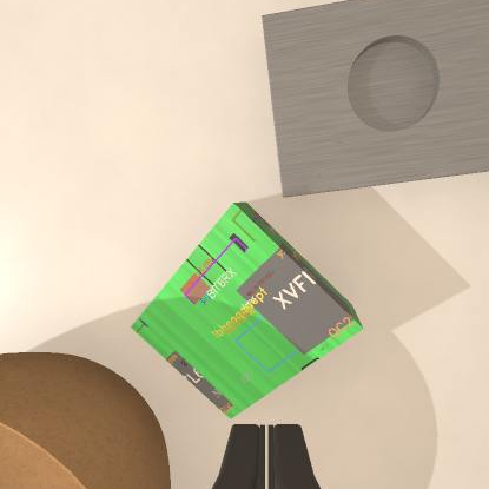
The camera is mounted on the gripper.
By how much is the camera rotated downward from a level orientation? 80 deg
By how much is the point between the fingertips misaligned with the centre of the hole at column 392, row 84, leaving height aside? 0.127 meters
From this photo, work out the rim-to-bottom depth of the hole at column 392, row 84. 0.007 meters
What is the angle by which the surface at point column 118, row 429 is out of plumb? 10 deg
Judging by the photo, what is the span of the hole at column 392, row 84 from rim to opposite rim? 0.038 meters
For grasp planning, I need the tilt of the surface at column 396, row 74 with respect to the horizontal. 0 deg
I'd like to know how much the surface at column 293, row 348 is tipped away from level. 23 deg
